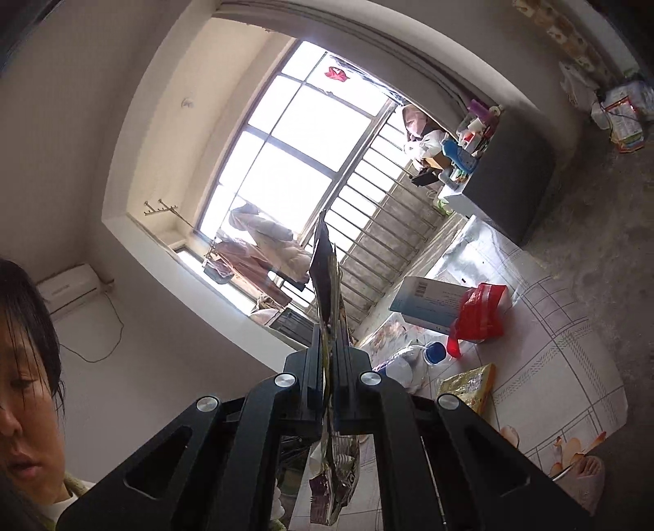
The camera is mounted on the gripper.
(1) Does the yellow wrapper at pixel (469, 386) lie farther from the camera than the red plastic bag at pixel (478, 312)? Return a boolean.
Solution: False
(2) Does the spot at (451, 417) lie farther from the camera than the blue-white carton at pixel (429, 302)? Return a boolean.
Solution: False
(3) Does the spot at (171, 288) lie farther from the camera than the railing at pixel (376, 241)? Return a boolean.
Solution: False
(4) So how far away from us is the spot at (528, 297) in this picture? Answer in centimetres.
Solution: 24.6 centimetres.
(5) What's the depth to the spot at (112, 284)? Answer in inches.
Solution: 61.8 inches.
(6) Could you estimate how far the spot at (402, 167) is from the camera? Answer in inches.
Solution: 88.6 inches.
